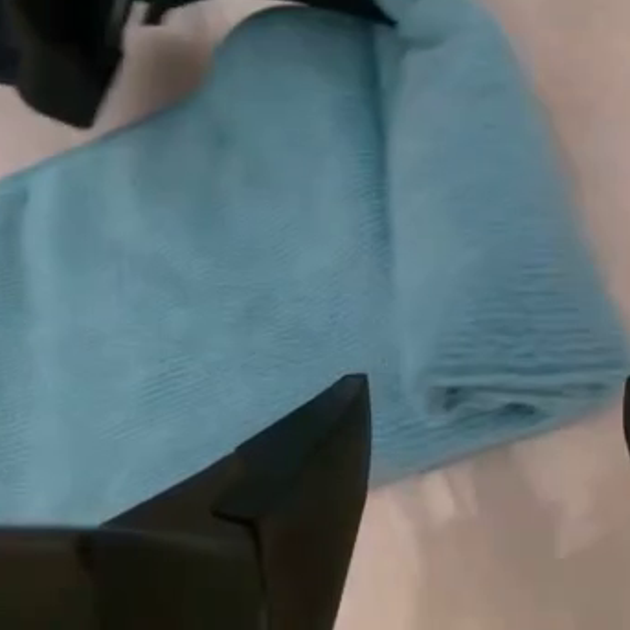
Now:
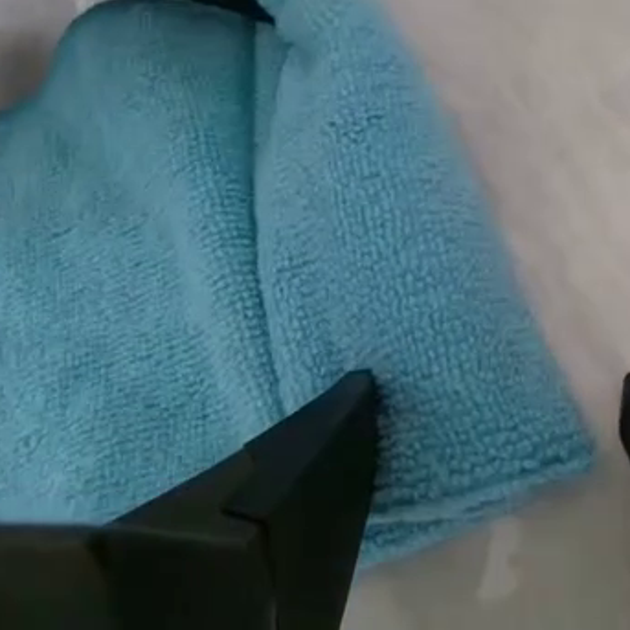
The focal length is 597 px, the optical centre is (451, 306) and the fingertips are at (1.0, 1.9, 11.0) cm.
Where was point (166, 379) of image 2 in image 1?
[316, 313]
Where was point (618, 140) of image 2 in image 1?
out of view
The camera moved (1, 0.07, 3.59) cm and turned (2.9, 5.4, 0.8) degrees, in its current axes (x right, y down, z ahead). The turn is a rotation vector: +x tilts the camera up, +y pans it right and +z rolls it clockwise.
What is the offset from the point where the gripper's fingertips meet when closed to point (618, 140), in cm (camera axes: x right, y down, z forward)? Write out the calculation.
In image 1: out of view, so can't triangulate
Estimated depth ~ 12.4 cm
Right of the camera = (x - centre x) * depth / focal length = (618 - 451) * 12.4 / 597 = 3.5 cm
Down from the camera = (y - centre y) * depth / focal length = (140 - 306) * 12.4 / 597 = -3.4 cm
From the fingertips = (right, down, depth) - fingertips = (3.5, -3.4, 12.4) - (1.0, 1.9, 11.0) = (2.5, -5.3, 1.4) cm
Between the fingers? no
